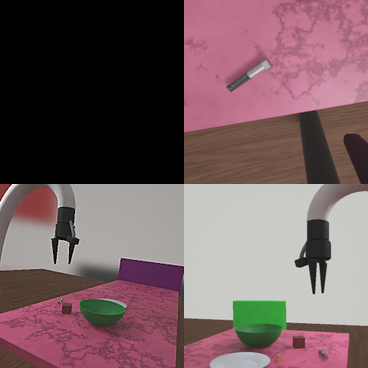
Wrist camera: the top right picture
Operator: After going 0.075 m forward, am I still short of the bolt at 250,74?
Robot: Yes.
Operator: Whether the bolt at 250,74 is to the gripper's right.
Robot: No.
